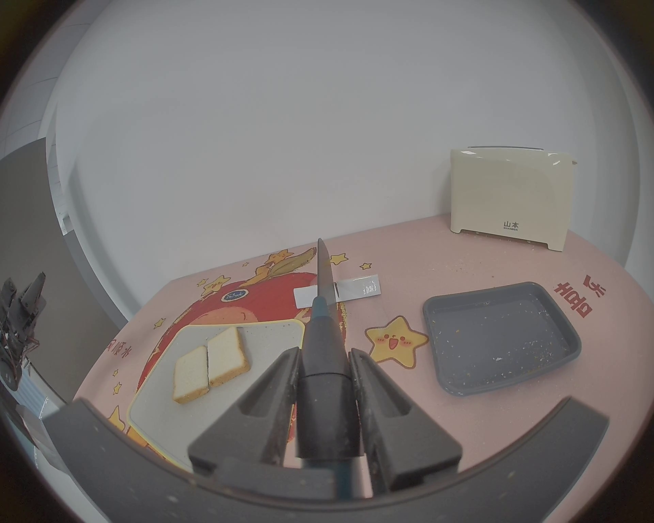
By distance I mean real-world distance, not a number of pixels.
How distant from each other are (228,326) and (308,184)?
32.7 centimetres

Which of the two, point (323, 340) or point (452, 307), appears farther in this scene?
point (452, 307)

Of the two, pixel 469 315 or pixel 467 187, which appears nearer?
pixel 469 315

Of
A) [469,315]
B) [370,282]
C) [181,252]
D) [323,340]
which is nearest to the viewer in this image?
[323,340]

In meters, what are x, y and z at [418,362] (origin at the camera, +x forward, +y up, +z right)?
(0.135, -0.089, 0.082)

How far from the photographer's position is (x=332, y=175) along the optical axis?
0.370 meters

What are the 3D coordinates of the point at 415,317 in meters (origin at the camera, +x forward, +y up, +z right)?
(0.178, -0.061, 0.097)

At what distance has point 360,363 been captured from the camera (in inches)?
2.95

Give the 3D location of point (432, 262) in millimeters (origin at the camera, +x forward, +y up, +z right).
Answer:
(251, 0, 163)

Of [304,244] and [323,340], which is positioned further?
[304,244]

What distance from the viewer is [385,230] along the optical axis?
39.6cm

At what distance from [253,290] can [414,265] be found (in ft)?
0.938

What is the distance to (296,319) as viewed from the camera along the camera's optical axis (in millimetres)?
221

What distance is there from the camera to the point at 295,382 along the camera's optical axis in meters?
0.067

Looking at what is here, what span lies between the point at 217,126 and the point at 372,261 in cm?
46.6

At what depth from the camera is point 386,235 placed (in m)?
0.373

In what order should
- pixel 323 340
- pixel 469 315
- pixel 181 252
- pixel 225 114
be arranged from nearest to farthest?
1. pixel 323 340
2. pixel 469 315
3. pixel 225 114
4. pixel 181 252

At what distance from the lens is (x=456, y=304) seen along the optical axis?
16.8 centimetres

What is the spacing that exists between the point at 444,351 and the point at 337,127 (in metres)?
0.420

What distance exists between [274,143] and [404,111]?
29.2 centimetres

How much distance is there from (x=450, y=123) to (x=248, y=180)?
0.495 m

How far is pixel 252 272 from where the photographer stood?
391 millimetres

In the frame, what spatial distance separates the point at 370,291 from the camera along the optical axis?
0.727 feet
